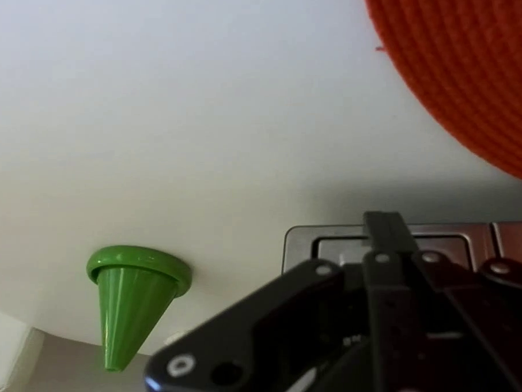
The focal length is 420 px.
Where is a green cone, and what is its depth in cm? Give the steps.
Pixel: (140, 275)
Opposite edges: (86, 269), (155, 324)
Size in the image = sqrt((155 - 86)^2 + (324 - 269)^2) = 88 px
Actual size: about 5.9 cm
Distance = focal length * actual size / size in the image = 420 * 5.9 / 88 = 28.2 cm
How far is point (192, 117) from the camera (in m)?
0.172
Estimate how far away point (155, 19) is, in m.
0.135
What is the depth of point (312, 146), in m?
0.183
